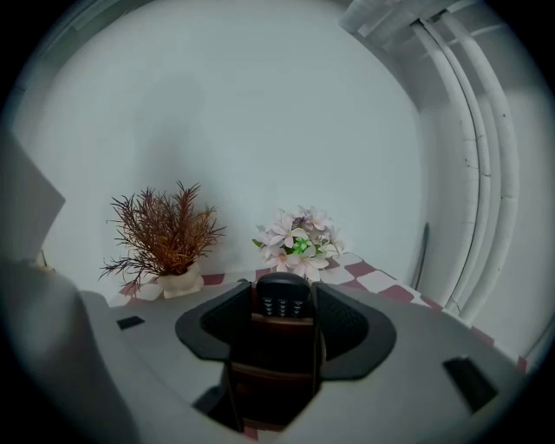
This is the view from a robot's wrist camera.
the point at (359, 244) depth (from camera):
0.467 meters.
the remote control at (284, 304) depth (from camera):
0.091 meters.
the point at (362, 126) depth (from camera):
0.381 meters.
